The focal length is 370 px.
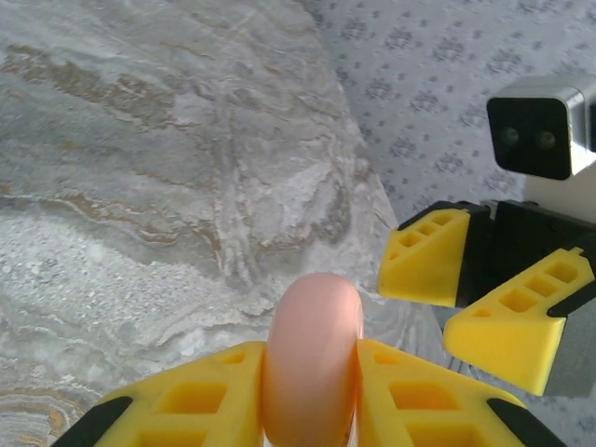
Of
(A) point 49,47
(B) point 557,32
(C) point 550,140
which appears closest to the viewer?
(C) point 550,140

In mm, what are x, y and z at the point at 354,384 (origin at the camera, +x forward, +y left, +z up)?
(79, -13, -35)

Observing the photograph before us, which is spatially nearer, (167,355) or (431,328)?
(167,355)

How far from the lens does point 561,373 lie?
0.111m

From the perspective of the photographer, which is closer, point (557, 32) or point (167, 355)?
point (167, 355)

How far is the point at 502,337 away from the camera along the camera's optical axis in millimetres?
108

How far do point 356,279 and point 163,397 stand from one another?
0.427 m

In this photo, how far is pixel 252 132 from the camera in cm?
39.9

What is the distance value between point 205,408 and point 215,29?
1.387 ft

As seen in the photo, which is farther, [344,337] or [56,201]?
[56,201]

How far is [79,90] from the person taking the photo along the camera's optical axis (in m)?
0.259

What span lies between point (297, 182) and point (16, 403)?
0.324m

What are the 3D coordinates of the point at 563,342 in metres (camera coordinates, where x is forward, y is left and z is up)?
(0.107, -0.080, -0.035)

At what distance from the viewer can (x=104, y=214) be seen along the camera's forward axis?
0.247 meters

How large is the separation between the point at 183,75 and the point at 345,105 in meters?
0.335

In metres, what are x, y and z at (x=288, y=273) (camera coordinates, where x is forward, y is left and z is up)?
(0.375, 0.008, -0.051)

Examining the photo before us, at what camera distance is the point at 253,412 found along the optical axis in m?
0.068

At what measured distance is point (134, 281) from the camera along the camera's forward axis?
9.82 inches

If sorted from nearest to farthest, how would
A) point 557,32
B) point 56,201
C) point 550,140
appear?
point 550,140
point 56,201
point 557,32

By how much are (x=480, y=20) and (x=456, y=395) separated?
0.663 m

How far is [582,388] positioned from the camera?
0.117m

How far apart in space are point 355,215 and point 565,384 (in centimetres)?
41.7

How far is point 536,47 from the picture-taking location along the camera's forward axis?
1.763 feet
